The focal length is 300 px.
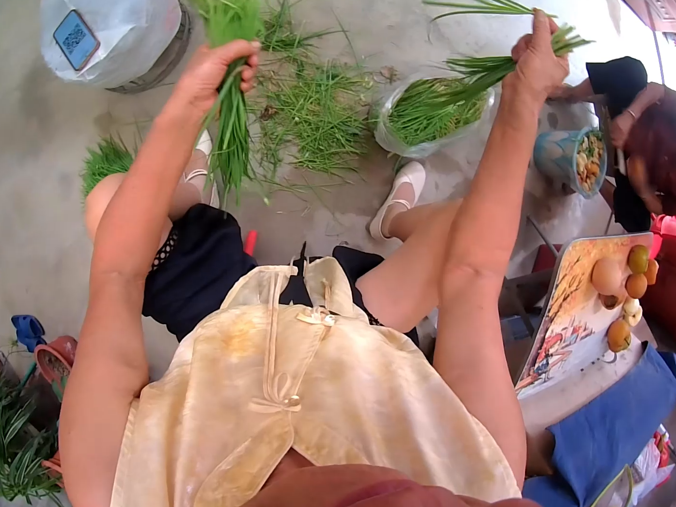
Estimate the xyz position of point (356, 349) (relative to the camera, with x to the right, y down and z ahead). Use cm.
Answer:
(1.9, 9.6, 28.7)

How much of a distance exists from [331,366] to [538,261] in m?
1.20

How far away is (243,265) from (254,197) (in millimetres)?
361

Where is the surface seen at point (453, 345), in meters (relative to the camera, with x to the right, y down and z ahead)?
(0.117, 0.093, 0.274)

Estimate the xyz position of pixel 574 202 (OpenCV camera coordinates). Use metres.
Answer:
(1.013, -0.207, 0.955)

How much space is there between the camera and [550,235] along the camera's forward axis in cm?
99.1

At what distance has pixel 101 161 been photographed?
61.4 centimetres

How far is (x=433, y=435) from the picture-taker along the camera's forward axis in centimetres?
19.4

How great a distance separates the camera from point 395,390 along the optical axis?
9.44 inches

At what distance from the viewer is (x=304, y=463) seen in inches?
6.53

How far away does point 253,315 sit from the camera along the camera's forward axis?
1.006 ft

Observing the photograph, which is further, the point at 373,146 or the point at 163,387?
the point at 373,146

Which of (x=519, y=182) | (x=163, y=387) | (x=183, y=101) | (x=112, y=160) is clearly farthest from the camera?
(x=112, y=160)

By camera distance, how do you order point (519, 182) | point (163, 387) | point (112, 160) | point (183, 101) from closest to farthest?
point (163, 387)
point (183, 101)
point (519, 182)
point (112, 160)

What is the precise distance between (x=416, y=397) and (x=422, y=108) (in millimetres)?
682

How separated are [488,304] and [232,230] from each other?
17.69 inches

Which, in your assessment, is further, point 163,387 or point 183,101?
point 183,101

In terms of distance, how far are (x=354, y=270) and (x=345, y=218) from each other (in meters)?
0.30

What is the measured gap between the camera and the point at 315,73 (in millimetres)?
682

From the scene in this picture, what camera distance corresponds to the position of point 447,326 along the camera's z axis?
302mm

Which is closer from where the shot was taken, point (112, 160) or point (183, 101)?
point (183, 101)

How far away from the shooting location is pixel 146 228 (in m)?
0.28

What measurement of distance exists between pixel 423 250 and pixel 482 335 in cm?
19.4
